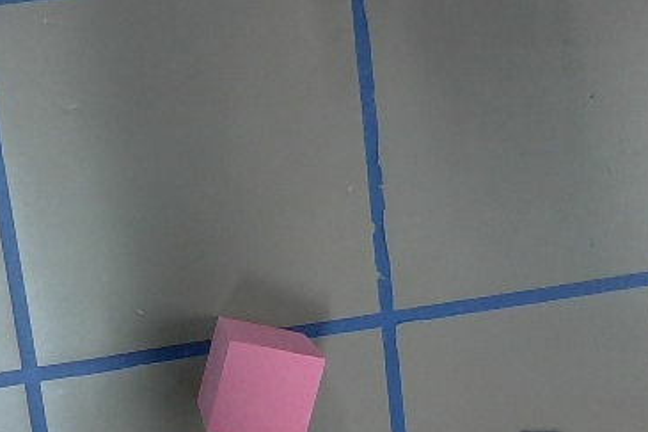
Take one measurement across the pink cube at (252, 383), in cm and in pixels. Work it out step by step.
Actual size ≈ 6.9 cm
Edges: (204, 371), (315, 399)
Size in the image = √((315 − 204)² + (399 − 371)²) = 114 px
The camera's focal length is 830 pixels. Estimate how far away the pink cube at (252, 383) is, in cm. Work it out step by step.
Depth = focal length × actual size / size in the image = 830 × 6.9 / 114 = 50.2 cm
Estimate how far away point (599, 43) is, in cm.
53.9
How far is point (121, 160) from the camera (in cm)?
51.8
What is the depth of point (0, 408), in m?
0.53
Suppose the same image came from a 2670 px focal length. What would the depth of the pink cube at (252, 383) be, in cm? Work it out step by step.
Depth = focal length × actual size / size in the image = 2670 × 6.9 / 114 = 161.6 cm
